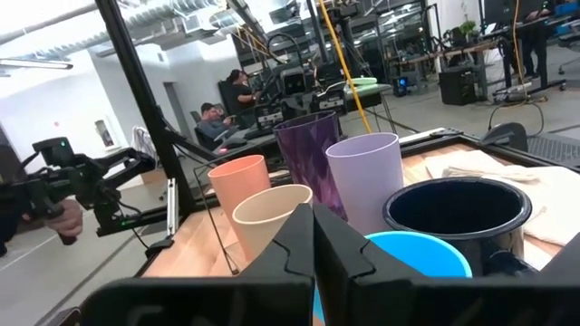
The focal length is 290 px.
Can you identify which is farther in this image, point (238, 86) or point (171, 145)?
point (238, 86)

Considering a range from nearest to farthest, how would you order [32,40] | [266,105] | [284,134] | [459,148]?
[284,134]
[266,105]
[459,148]
[32,40]

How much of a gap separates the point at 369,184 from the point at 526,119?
389.8 cm

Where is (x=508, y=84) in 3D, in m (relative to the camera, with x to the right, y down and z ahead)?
(3.168, -1.163, 4.196)

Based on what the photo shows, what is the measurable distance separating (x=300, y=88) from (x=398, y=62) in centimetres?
545.3

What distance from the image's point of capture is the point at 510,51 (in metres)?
4.084

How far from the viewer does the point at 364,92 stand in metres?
1.142

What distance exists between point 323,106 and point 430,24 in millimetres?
5452

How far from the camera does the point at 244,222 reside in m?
0.294

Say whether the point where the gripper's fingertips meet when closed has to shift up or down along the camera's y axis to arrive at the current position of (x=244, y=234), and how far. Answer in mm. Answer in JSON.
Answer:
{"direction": "down", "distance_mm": 47}

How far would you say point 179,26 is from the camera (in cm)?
527.8

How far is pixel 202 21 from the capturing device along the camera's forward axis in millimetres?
5305

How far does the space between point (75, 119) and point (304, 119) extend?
564.5cm

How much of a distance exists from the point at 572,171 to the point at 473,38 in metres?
5.190

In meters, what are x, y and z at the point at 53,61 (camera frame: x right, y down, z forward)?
(-3.695, -1.647, 4.607)

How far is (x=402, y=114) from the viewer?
16.145 ft

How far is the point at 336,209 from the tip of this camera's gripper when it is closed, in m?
0.319

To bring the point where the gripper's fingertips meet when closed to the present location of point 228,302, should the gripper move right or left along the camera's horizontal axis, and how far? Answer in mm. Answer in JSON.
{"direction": "left", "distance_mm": 18}

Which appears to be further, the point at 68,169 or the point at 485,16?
the point at 485,16

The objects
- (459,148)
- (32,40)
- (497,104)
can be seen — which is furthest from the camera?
(32,40)

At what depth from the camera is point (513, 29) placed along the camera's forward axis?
12.884 ft

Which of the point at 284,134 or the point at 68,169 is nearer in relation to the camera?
the point at 284,134

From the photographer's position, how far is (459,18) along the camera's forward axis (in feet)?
15.506

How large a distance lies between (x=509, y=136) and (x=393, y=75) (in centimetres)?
536.0

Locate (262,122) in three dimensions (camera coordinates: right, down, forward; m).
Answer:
(-0.052, -0.088, 0.606)

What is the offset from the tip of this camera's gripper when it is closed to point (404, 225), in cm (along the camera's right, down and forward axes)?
(9.7, 3.6, 16.3)

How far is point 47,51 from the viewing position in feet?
14.900
